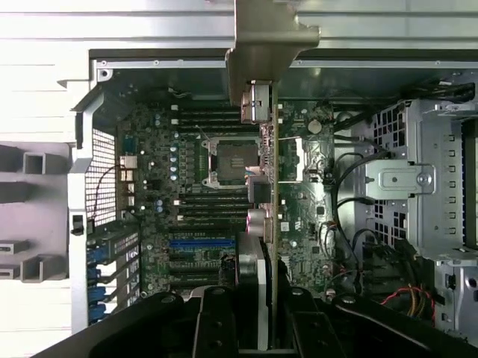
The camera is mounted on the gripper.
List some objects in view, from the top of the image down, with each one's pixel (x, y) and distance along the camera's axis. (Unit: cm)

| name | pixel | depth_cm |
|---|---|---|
| green motherboard | [187, 186] | 42.8 |
| black cable | [366, 201] | 44.0 |

